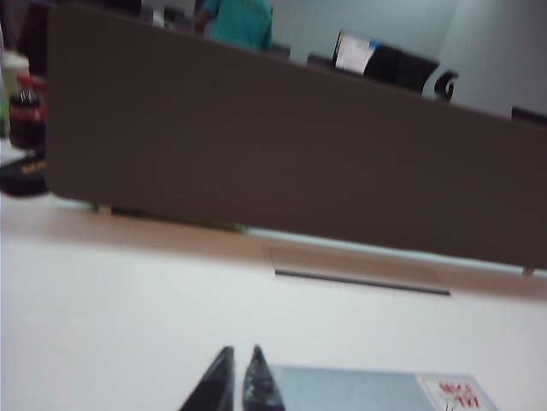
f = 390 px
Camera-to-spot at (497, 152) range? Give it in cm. 78.9 cm from the camera.
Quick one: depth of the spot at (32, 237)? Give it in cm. I'd say 62.0 cm.
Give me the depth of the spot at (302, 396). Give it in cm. The depth is 44.3 cm.
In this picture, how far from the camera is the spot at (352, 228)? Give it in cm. It's 81.7 cm away.
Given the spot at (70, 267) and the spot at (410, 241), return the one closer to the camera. Pretty sure it's the spot at (70, 267).
